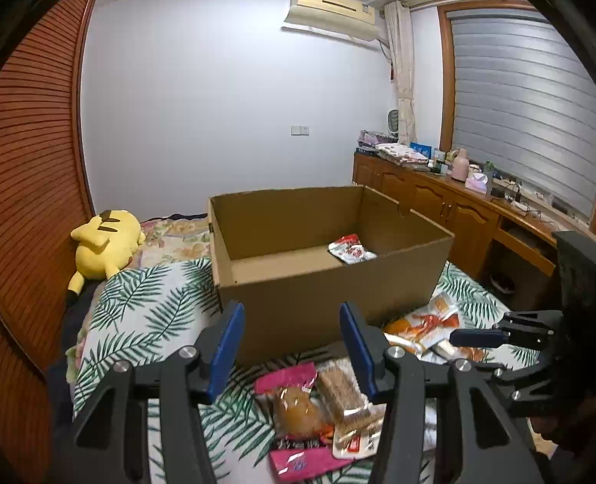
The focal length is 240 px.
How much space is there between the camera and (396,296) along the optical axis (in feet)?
0.92

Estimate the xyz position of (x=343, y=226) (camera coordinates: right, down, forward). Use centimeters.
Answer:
(9.5, -3.3, 48.9)

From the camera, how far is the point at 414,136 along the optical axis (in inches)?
73.49

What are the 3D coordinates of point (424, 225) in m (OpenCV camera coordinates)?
(0.199, -0.026, 0.332)

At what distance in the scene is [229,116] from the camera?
1686mm

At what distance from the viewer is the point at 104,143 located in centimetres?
133.5

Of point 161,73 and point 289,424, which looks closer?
point 289,424

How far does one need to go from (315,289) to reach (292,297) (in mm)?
22

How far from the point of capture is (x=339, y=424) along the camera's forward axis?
163mm

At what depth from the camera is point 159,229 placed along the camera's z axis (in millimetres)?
1061

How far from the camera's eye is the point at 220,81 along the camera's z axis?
4.938 feet

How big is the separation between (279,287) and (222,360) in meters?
0.12

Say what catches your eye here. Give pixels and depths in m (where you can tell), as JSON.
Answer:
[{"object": "louvred wardrobe", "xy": [29, 182]}, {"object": "open cardboard box", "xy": [333, 297], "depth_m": 0.227}, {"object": "yellow plush toy", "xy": [102, 244], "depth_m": 0.632}, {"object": "leaf-print bedspread", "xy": [149, 309], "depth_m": 0.298}]

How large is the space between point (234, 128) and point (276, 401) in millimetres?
1981

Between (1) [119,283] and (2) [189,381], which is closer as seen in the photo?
(2) [189,381]

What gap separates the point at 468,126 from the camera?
139.8cm

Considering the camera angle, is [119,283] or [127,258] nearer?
[119,283]

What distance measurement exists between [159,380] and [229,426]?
0.569ft
